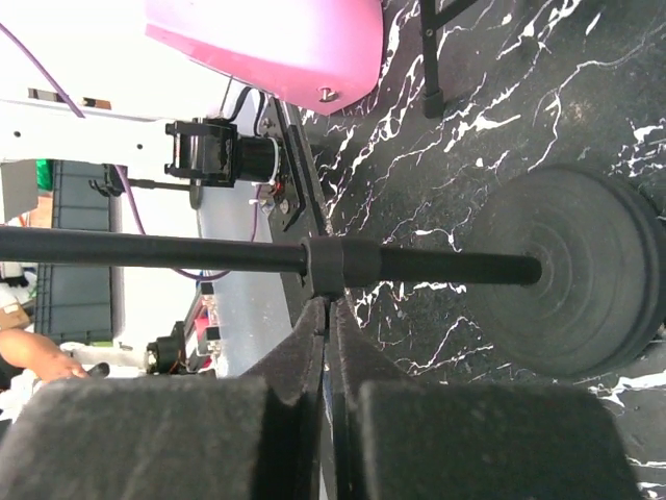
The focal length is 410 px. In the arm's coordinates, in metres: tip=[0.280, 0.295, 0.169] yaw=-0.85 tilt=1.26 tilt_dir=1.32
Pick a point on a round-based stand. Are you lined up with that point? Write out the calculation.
Round-based stand: at (593, 311)
Where the gripper would land if lowered vertically: (542, 297)
Offset right in the image: about 0.025 m
Offset up in the image: about -0.006 m
Image right, in the arm's axes = (cos(yaw), sin(yaw)) = (cos(-0.85), sin(-0.85)) = (0.660, -0.751)
Image up, in the arm's axes = (-sin(yaw), cos(yaw)) = (0.751, 0.660)
Move = offset right * image right + offset up * image up = 0.025 * (0.660, -0.751) + (-0.006) * (0.751, 0.660) = (0.012, -0.023) m
New position = tip + move = (0.280, 0.295) + (0.012, -0.023) = (0.292, 0.272) m
Length of the move = sqrt(0.012^2 + (-0.023)^2) = 0.026 m
Lined up (within 0.02 m)? 0.026 >= 0.02, so no
